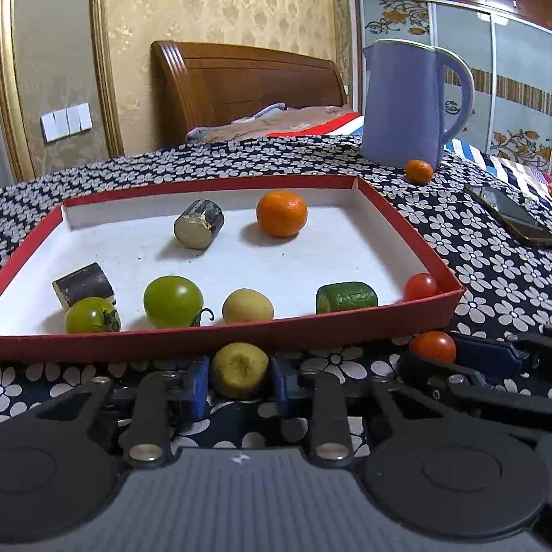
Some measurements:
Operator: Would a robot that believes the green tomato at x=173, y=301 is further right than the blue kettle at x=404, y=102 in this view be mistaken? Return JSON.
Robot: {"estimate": "yes"}
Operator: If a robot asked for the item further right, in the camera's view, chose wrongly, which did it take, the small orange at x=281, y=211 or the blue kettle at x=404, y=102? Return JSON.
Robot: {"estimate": "the small orange"}
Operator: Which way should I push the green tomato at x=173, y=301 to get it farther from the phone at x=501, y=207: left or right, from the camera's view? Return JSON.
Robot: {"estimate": "left"}
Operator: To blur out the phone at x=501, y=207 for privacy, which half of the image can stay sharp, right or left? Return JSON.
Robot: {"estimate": "left"}
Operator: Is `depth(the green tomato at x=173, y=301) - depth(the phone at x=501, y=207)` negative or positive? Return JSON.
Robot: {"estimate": "negative"}
